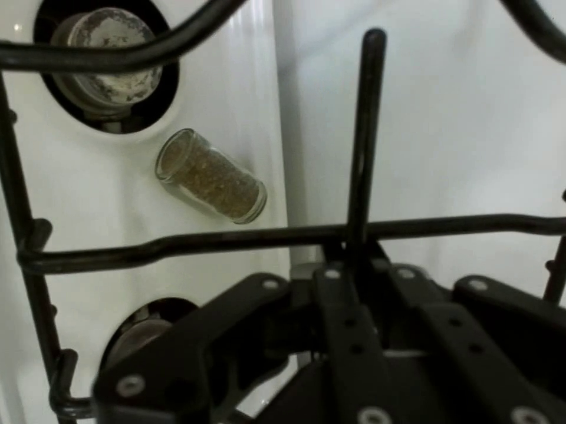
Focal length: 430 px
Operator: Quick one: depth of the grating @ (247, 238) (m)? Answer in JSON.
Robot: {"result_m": 0.147}
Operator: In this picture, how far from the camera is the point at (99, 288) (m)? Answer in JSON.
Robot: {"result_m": 0.294}
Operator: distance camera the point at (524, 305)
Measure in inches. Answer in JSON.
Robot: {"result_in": 4.5}
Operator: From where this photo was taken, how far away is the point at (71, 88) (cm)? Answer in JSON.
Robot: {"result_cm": 26.4}
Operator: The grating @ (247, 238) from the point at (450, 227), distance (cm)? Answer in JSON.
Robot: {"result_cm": 7.4}
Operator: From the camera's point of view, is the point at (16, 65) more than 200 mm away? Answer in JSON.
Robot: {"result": false}
